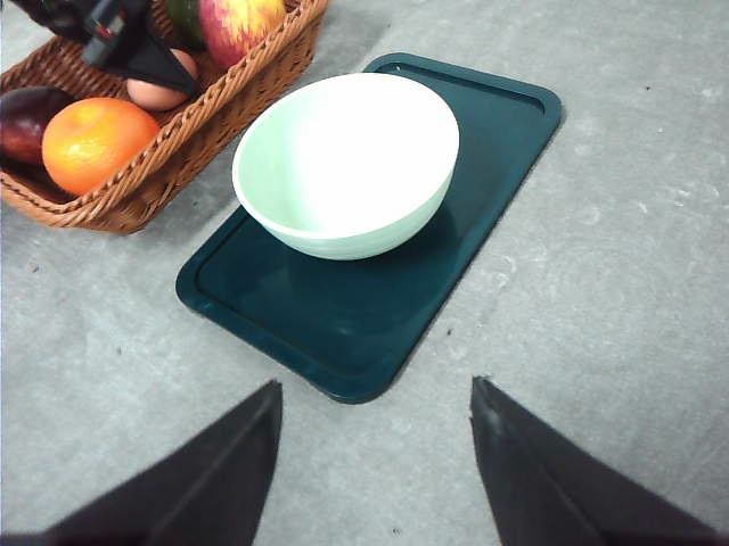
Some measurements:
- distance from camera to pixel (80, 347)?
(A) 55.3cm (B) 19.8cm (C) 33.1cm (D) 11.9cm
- C
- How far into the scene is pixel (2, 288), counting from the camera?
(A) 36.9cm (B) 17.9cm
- A
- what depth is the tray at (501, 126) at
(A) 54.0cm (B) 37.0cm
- B
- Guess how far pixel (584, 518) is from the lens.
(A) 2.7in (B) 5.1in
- A
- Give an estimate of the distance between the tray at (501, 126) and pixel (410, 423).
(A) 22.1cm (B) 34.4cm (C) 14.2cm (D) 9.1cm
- A
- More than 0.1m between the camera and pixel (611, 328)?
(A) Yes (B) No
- A
